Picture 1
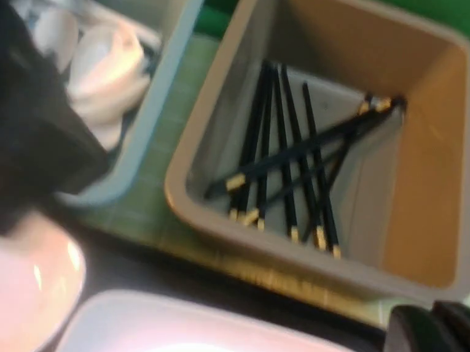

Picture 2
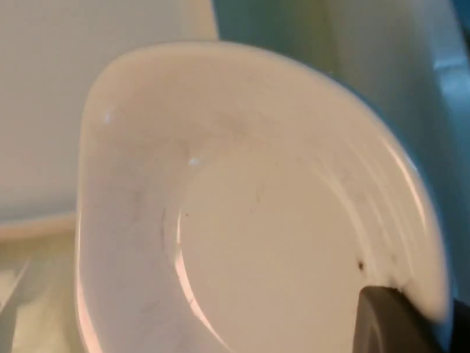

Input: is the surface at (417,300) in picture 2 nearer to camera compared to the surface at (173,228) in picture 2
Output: Yes
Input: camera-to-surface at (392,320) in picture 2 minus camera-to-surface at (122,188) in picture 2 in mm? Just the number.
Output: -72
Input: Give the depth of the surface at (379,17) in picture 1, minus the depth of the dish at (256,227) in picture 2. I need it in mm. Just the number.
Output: 386
